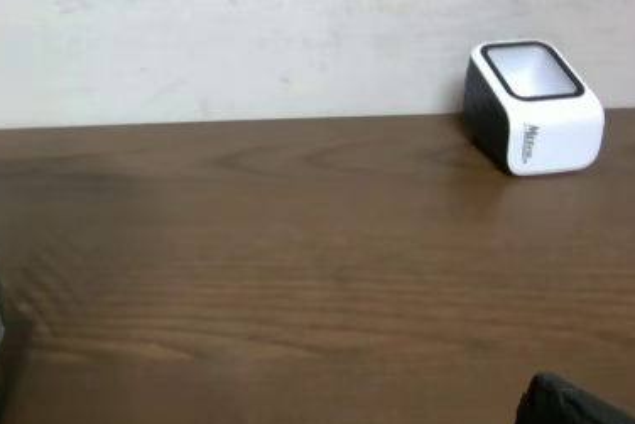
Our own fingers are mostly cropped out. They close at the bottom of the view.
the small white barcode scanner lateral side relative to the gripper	right
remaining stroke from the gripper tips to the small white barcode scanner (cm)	37.4
